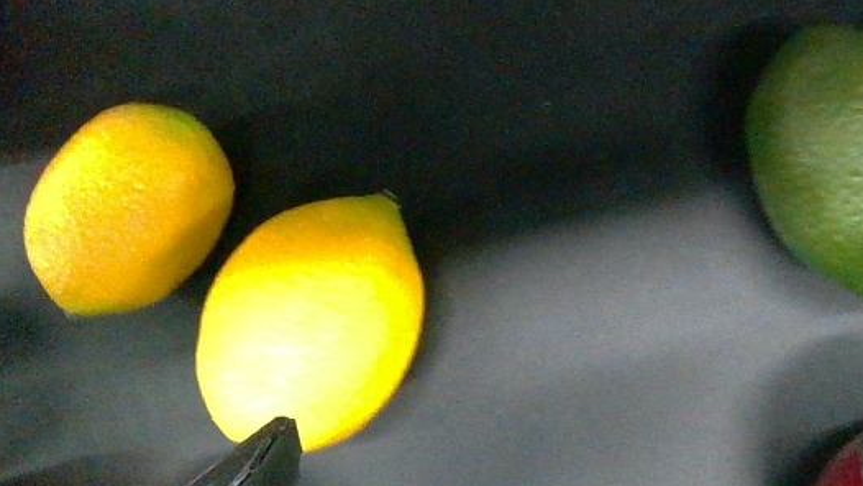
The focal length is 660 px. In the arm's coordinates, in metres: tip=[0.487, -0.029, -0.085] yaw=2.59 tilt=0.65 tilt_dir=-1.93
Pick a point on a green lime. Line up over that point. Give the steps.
Green lime: pixel (853, 160)
Spot straight below the gripper: (596, 403)
Gap right in the image ≈ 0.074 m
Gap up in the image ≈ 0.071 m
Image right, in the arm's axes = (cos(yaw), sin(yaw)) = (cos(2.59), sin(2.59)) = (-0.852, 0.524)
Image up, in the arm's axes = (-sin(yaw), cos(yaw)) = (-0.524, -0.852)
Move = gap right × image right + gap up × image up = 0.074 × (-0.852, 0.524) + 0.071 × (-0.524, -0.852) = (-0.100, -0.022) m
Goal = tip + move = (0.487, -0.029) + (-0.100, -0.022) = (0.387, -0.051) m
Distance to move = √((-0.100)² + (-0.022)²) = 0.102 m
Lined up to begin with (within 0.02 m)? 0.102 ≥ 0.02, so no
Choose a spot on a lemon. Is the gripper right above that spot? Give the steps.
Lemon: pixel (310, 322)
Spot straight below the gripper: (596, 403)
Gap right in the image ≈ -0.079 m
Gap up in the image ≈ 0.024 m
Image right, in the arm's axes = (cos(yaw), sin(yaw)) = (cos(2.59), sin(2.59)) = (-0.852, 0.524)
Image up, in the arm's axes = (-sin(yaw), cos(yaw)) = (-0.524, -0.852)
Move = gap right × image right + gap up × image up = -0.079 × (-0.852, 0.524) + 0.024 × (-0.524, -0.852) = (0.055, -0.062) m
Goal = tip + move = (0.487, -0.029) + (0.055, -0.062) = (0.542, -0.091) m
Distance to move = √(0.055² + (-0.062)²) = 0.083 m
Lined up (within 0.02 m)? 0.083 ≥ 0.02, so no
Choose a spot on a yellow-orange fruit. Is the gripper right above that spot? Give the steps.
Yellow-orange fruit: pixel (130, 209)
Spot straight below the gripper: (596, 403)
Gap right in the image ≈ -0.144 m
Gap up in the image ≈ 0.060 m
Image right, in the arm's axes = (cos(yaw), sin(yaw)) = (cos(2.59), sin(2.59)) = (-0.852, 0.524)
Image up, in the arm's axes = (-sin(yaw), cos(yaw)) = (-0.524, -0.852)
Move = gap right × image right + gap up × image up = -0.144 × (-0.852, 0.524) + 0.060 × (-0.524, -0.852) = (0.091, -0.127) m
Goal = tip + move = (0.487, -0.029) + (0.091, -0.127) = (0.578, -0.156) m
Distance to move = √(0.091² + (-0.127)²) = 0.156 m
Lined up (within 0.02 m)? 0.156 ≥ 0.02, so no
